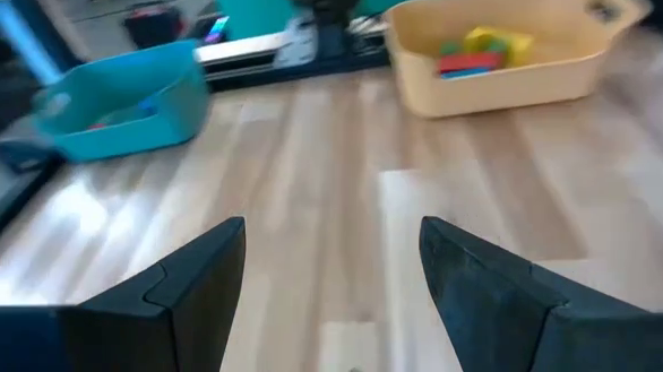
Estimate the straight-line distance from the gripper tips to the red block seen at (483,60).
35.7 centimetres

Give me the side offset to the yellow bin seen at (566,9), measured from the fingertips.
27.0 centimetres to the right

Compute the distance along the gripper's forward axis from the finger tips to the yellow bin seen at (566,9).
32.9 centimetres

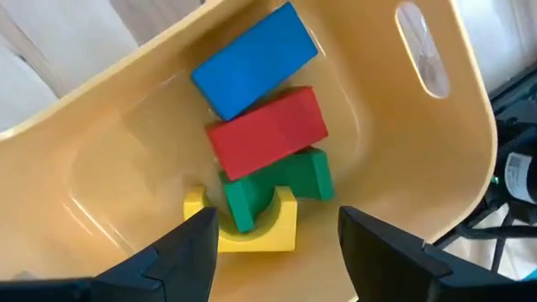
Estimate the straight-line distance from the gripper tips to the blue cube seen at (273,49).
7.5 centimetres

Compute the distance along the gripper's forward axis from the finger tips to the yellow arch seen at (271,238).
4.7 centimetres

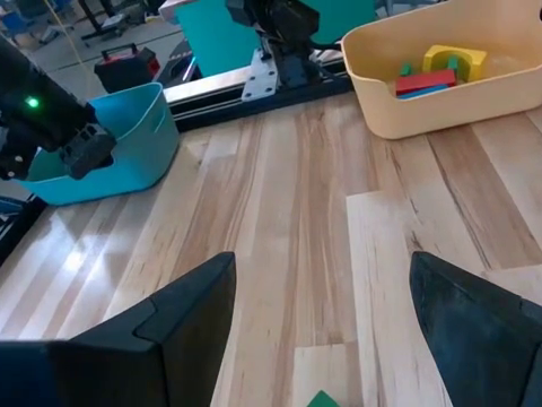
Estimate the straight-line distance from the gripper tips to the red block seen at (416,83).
34.7 centimetres

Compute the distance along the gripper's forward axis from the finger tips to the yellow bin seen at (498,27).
35.7 centimetres

